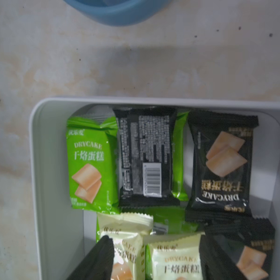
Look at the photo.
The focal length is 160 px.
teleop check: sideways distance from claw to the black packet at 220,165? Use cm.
4.9 centimetres to the right
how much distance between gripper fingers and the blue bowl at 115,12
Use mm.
135 millimetres
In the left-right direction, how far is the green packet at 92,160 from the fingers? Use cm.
5.7 centimetres to the left
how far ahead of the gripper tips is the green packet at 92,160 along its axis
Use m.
0.051 metres
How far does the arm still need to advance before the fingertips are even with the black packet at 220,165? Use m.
0.043 metres
